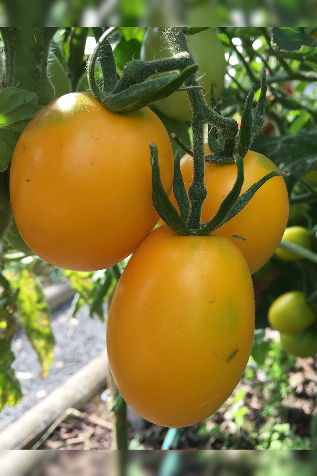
real length of the green sepal at x=146, y=92: 3.7 centimeters
est. length of the tomato cluster at x=164, y=266: 13.3 centimeters
the ripe yellow tomato at x=181, y=327 measured width: 5.7 centimeters
the green sepal at x=146, y=92 width, estimated: 0.8 centimeters
the tomato cluster at x=164, y=266 distance from lens: 24.7 centimeters
